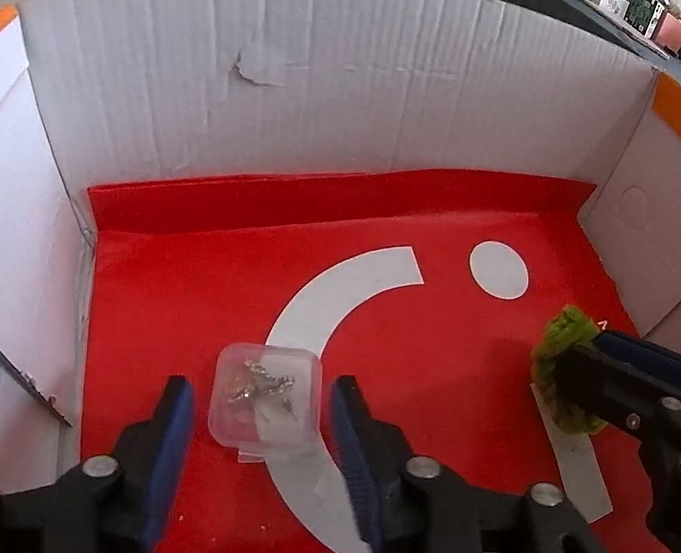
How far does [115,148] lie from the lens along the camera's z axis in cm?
13.3

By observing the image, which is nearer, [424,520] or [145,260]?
[424,520]

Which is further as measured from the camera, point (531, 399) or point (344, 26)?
point (531, 399)

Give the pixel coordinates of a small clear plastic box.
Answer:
(264, 403)

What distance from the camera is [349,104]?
149 mm

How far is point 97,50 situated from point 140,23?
16mm

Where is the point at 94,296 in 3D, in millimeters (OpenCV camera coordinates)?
(-95, 8, 145)

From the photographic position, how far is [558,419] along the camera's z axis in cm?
14.0

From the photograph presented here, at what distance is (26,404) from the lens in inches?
3.68

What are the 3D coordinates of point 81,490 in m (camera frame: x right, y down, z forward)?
(-0.046, 0.041, 0.061)

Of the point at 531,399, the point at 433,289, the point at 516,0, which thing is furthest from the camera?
the point at 516,0

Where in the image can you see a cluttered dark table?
(627, 1)

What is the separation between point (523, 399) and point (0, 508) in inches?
6.74

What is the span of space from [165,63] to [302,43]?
0.05 metres

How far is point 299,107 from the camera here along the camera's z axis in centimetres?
14.5

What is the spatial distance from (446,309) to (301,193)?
0.08 meters

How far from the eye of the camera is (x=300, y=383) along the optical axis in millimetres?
136

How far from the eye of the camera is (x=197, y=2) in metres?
0.10

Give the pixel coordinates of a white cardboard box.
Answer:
(295, 77)

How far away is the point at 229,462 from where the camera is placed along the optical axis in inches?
4.79
